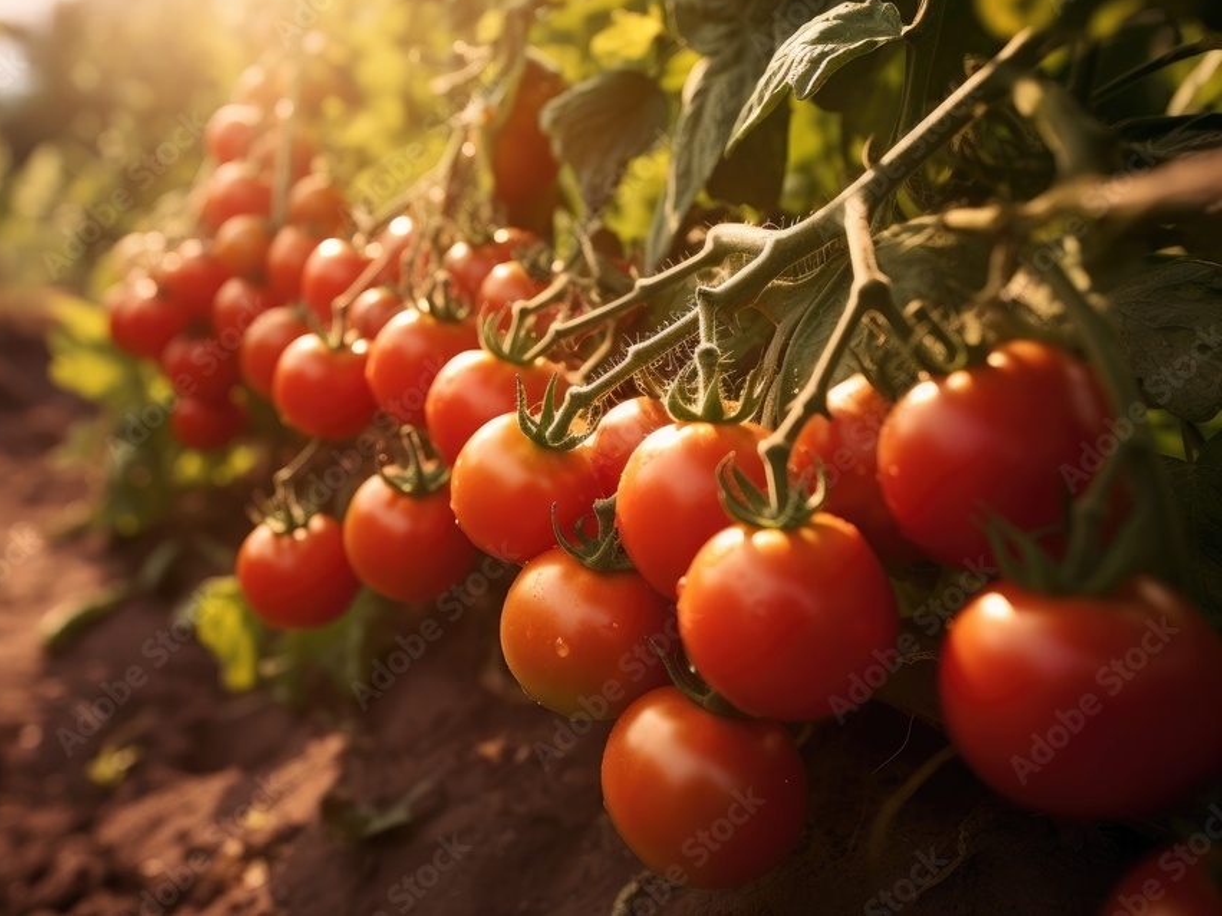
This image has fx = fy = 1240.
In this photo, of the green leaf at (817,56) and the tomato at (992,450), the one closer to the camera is the tomato.
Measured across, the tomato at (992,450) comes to 4.2 centimeters.
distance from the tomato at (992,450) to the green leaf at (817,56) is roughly 10.0 centimeters
